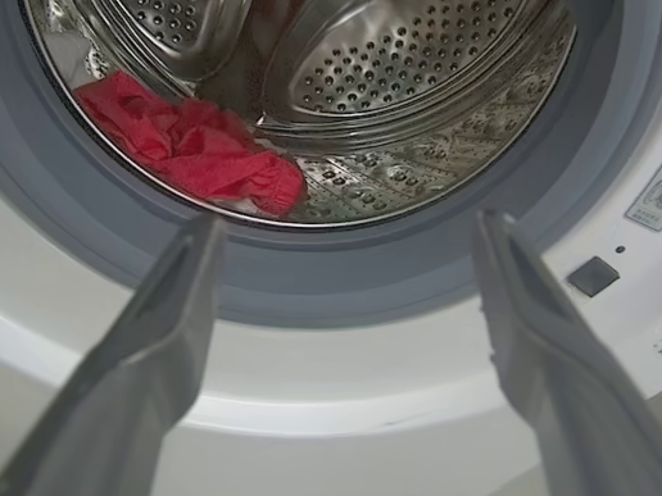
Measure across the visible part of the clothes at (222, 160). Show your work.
True size ≈ 17.4 cm
Endpoints: (85, 85), (299, 202)
Apparent size = √((299 − 85)² + (202 − 85)²) = 244 px
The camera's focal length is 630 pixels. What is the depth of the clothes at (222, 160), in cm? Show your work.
Distance = focal length × true size ÷ apparent size = 630 × 17.4 ÷ 244 = 44.9 cm
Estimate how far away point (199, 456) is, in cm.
42.9
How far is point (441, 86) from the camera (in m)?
0.726
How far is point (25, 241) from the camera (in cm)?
34.9
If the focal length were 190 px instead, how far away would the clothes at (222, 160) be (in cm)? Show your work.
Distance = focal length × true size ÷ apparent size = 190 × 17.4 ÷ 244 = 13.5 cm
